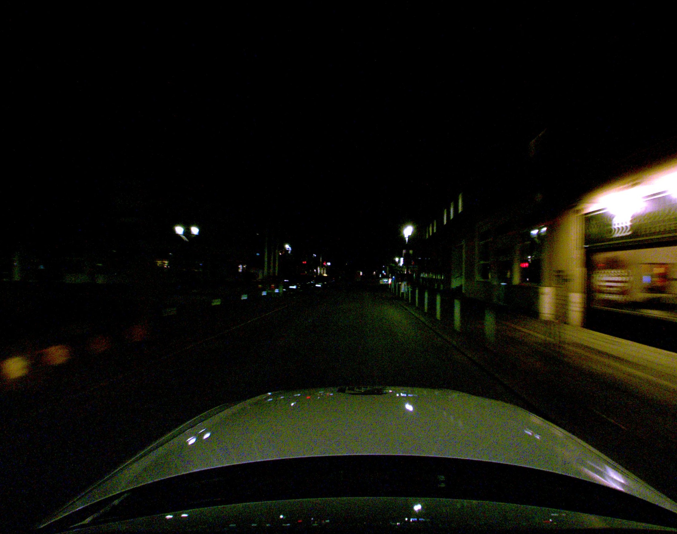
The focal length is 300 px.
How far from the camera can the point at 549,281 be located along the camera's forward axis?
372 inches

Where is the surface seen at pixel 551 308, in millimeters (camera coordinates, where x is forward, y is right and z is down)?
(9257, 6911, 1340)

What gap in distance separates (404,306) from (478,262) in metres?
5.99

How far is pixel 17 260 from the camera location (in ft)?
95.6

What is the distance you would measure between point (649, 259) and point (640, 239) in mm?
2669

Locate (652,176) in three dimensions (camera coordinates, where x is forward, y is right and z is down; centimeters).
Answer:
(582, 652, -184)

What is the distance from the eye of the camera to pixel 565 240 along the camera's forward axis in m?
8.67

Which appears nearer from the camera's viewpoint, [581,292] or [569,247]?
[581,292]

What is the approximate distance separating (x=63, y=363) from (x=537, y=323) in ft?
35.7

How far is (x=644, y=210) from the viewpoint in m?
5.66

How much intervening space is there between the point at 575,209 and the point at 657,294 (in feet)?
9.73

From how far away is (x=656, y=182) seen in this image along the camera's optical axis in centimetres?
546

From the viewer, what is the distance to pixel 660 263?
740 centimetres

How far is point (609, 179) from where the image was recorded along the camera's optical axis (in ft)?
22.9

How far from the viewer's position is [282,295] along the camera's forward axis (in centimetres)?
1994

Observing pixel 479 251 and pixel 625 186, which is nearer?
pixel 625 186

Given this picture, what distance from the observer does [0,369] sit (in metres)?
4.71

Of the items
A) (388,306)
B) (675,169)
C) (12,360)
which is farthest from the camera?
(388,306)

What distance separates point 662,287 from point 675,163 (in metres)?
3.68

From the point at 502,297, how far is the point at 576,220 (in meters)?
6.58

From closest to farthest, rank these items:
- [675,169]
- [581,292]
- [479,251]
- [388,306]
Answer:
[675,169] → [581,292] → [388,306] → [479,251]

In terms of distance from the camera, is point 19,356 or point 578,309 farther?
point 578,309

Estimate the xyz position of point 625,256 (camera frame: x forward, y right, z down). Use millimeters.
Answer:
(7462, 7629, -276)
